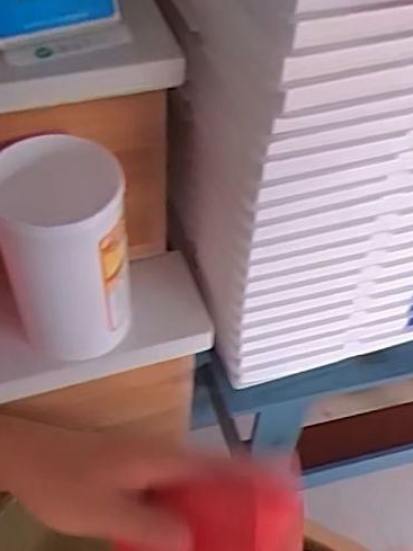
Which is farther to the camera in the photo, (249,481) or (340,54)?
(340,54)

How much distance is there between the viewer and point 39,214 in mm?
571

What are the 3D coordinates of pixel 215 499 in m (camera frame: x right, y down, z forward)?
(0.005, 0.116, 0.329)

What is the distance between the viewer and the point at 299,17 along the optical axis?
1.629ft

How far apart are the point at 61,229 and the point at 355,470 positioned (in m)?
0.859

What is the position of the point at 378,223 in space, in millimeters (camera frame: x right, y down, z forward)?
(184, -54, 710)

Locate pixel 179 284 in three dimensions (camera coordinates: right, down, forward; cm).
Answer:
(-3.3, 1.3, 82.3)

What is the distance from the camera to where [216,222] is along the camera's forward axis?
794mm

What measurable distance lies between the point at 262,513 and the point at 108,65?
1.302 ft

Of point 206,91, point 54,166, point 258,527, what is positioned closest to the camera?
point 258,527

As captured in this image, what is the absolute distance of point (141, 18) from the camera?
61.5cm

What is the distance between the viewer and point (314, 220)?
66.9cm

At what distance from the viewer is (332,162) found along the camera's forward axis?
620mm

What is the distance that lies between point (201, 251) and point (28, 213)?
30.9 cm

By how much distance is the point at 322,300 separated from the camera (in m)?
0.773

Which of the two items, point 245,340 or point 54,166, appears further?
point 245,340

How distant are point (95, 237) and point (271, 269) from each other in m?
0.199

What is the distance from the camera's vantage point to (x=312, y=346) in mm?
822

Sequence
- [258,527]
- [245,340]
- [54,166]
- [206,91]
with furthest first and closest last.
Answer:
[245,340], [206,91], [54,166], [258,527]

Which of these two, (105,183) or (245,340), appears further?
(245,340)

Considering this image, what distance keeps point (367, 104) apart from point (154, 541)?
419 mm

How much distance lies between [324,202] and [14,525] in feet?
1.436

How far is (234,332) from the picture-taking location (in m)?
0.772
